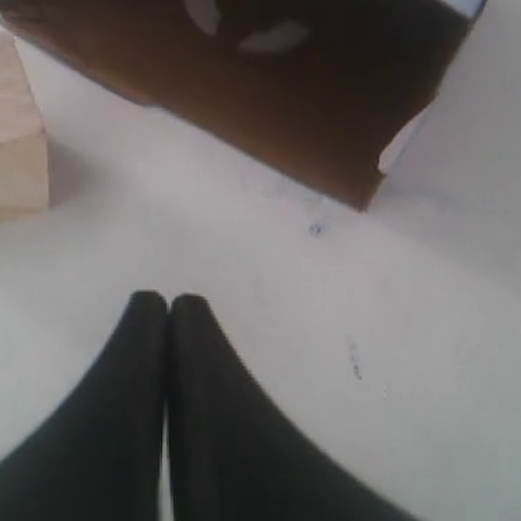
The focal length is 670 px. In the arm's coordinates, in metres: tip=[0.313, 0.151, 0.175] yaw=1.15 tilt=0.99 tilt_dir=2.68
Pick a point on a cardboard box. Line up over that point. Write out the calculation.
Cardboard box: pixel (289, 7)
Going straight down, the gripper lands at: (129, 515)
Error right in the picture ≈ 0.090 m
Error up in the picture ≈ 0.289 m
Picture right, in the arm's axes = (cos(yaw), sin(yaw)) = (cos(1.15), sin(1.15)) = (0.408, 0.913)
Picture up, in the arm's axes = (-sin(yaw), cos(yaw)) = (-0.913, 0.408)
Move = error right · picture right + error up · picture up = 0.090 · (0.408, 0.913) + 0.289 · (-0.913, 0.408) = (-0.227, 0.200) m
New position = tip + move = (0.313, 0.151) + (-0.227, 0.200) = (0.086, 0.351) m
Distance to move = √((-0.227)² + 0.200²) = 0.303 m
Lined up before moving (within 0.02 m)? 0.303 ≥ 0.02, so no
